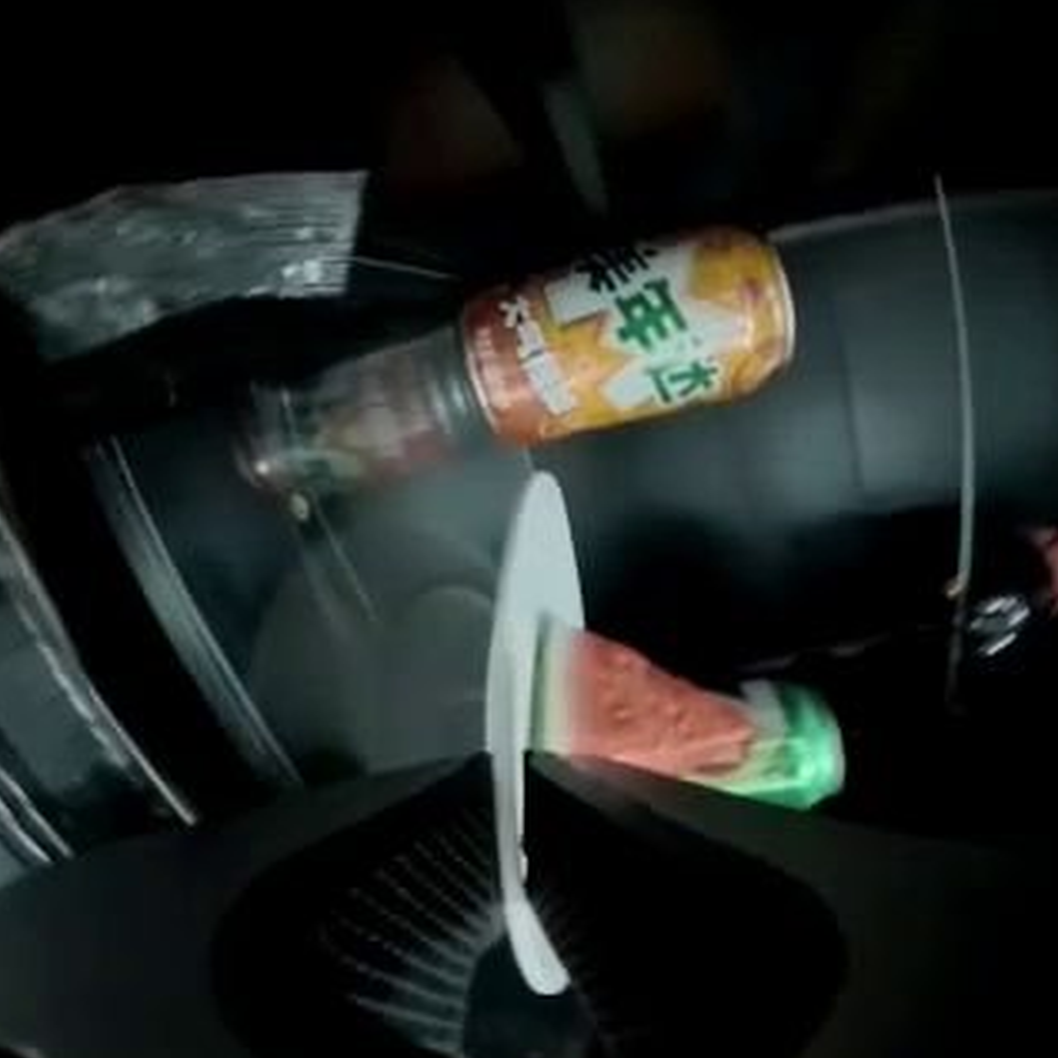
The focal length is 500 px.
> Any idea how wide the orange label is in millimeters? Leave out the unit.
58
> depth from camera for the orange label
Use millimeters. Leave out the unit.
156
